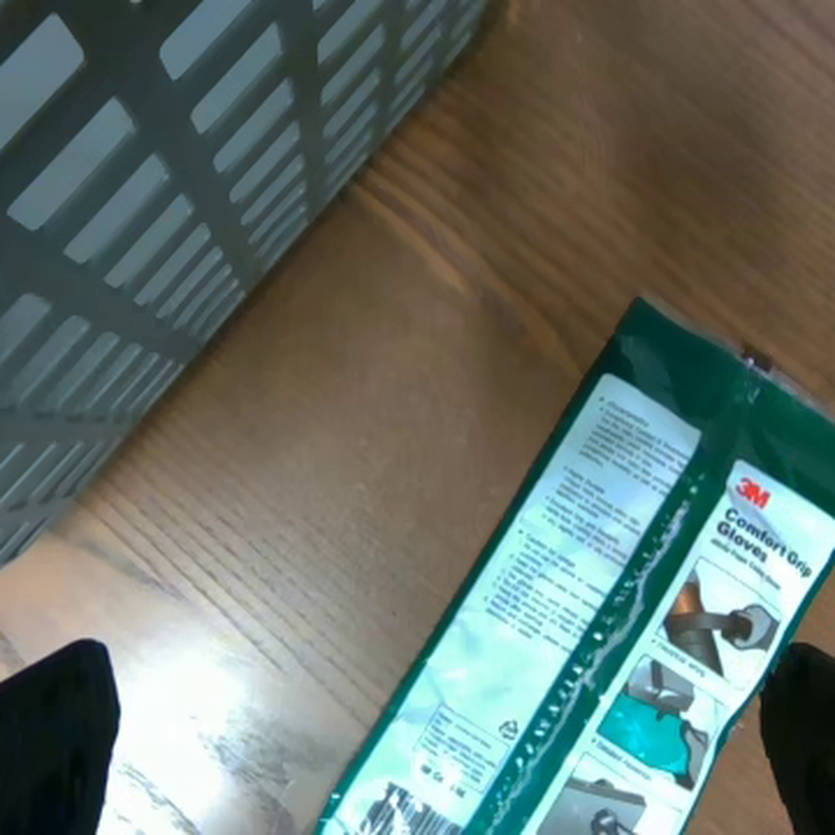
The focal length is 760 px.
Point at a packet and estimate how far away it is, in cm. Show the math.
Position in the image: (694, 495)
Edges: (478, 561), (736, 717)
Apparent size = √((736 - 478)² + (717 - 561)²) = 301 px
True size ≈ 12.9 cm
Depth = focal length · true size / apparent size = 760 · 12.9 / 301 = 32.6 cm
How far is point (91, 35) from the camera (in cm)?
10.7
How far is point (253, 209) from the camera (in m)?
0.220
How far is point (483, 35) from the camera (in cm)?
35.8
